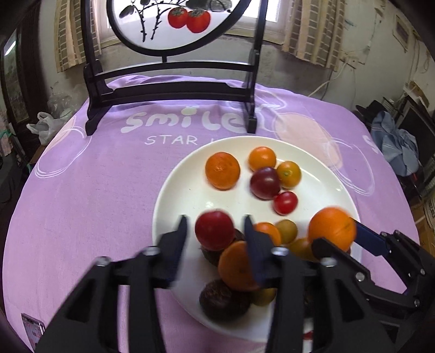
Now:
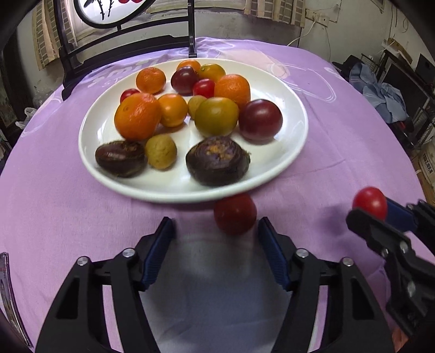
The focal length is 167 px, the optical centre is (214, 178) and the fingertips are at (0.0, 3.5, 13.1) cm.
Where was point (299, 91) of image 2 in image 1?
[352, 188]
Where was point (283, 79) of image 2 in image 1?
[340, 171]
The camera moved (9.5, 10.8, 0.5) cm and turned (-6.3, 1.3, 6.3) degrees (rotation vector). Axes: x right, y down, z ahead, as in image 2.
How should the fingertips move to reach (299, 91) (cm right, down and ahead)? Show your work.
Same point in image 1: (352, 188)
Lens distortion: too large to triangulate
Depth ≈ 22.1 cm
Right of the camera ≈ 13.9 cm
Down from the camera ≈ -14.4 cm
From the fingertips = (right, down, depth) - fingertips = (13.9, -14.4, 22.1) - (0.0, 3.5, 13.1) = (13.9, -17.9, 9.0) cm
Between the fingers? no
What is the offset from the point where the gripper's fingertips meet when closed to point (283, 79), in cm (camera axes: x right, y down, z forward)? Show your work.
Same point in image 1: (340, 171)
Lens distortion: too large to triangulate
Depth ≈ 24.0 cm
Right of the camera ≈ 12.2 cm
Down from the camera ≈ -17.6 cm
From the fingertips = (right, down, depth) - fingertips = (12.2, -17.6, 24.0) - (0.0, 3.5, 13.1) = (12.2, -21.1, 10.9) cm
Between the fingers? no
